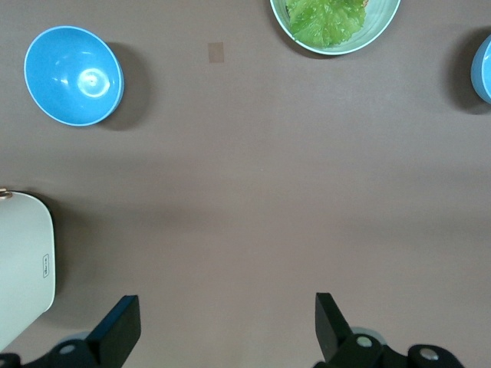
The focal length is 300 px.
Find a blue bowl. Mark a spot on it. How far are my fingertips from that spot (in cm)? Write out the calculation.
Where the fingertips would meet: pixel (229, 299), depth: about 16.4 cm
Blue bowl: pixel (72, 70), depth: about 45.2 cm
Ahead = object depth - fingertip depth = 45.2 - 16.4 = 28.8 cm
Right of the fingertips: about -25.9 cm
Down from the fingertips: about -24.1 cm
Straight-line distance = sqrt(ahead^2 + right^2 + down^2) = sqrt(28.8^2 + (-25.9)^2 + (-24.1)^2) = 45.6 cm
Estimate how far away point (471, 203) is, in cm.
53.1
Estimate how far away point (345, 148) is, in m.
0.504
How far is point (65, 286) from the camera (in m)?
0.552
